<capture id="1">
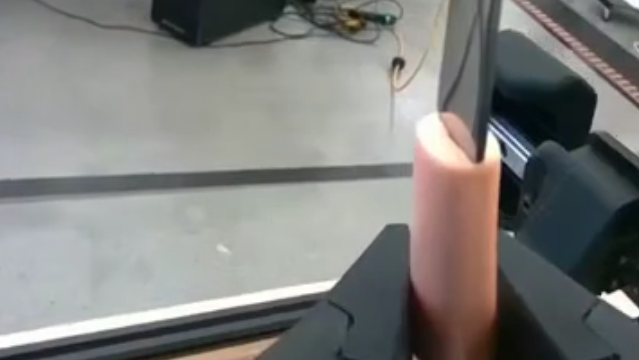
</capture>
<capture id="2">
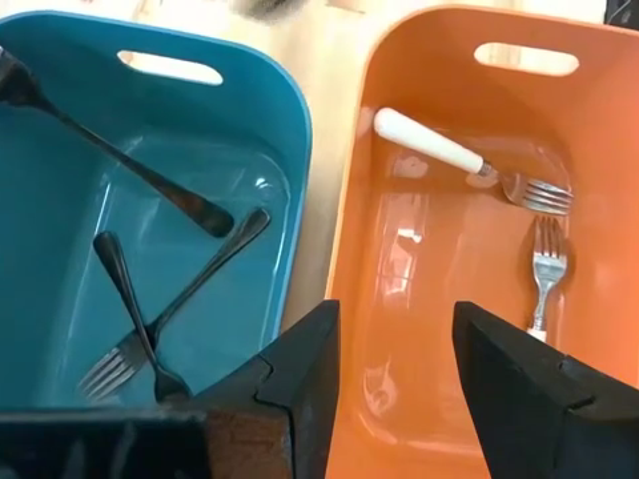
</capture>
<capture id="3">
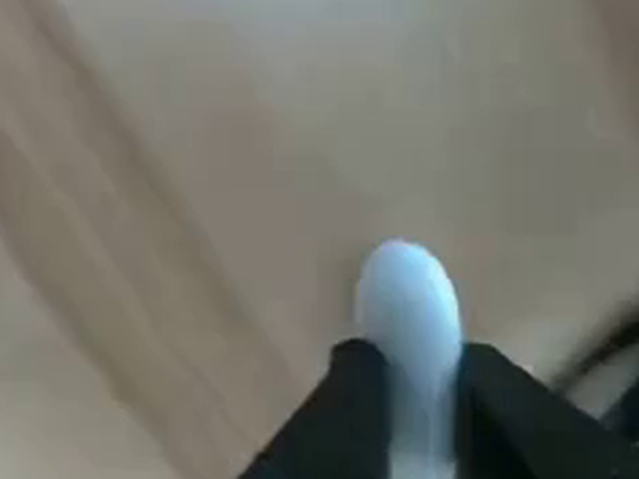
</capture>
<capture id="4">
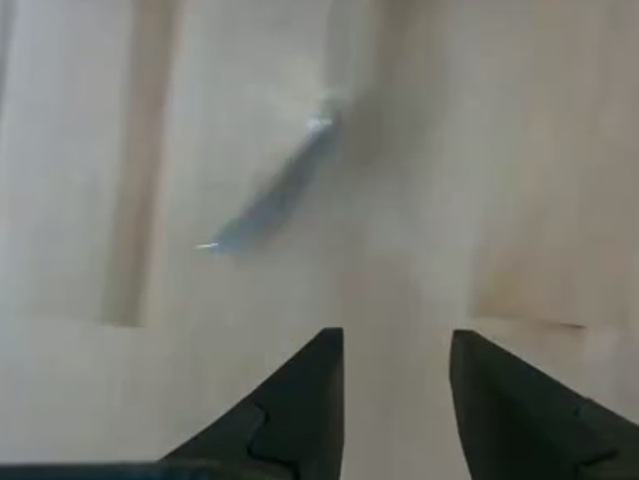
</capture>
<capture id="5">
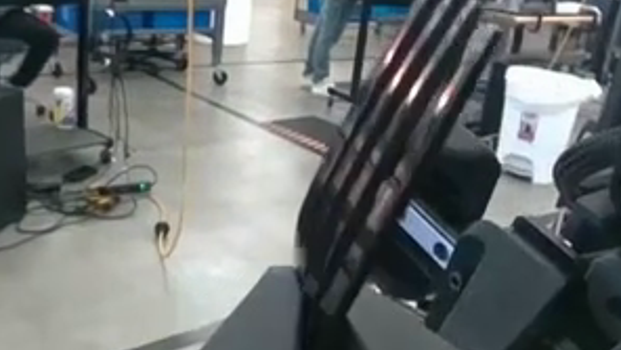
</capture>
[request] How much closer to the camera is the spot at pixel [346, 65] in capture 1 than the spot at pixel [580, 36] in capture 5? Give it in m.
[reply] 2.8 m
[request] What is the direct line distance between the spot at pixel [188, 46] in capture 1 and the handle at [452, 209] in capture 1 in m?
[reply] around 2.5 m
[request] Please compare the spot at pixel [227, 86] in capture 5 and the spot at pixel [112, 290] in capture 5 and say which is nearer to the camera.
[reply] the spot at pixel [112, 290] in capture 5
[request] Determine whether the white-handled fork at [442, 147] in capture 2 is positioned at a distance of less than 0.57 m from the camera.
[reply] yes
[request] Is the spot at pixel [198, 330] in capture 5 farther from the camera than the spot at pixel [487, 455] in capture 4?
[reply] yes
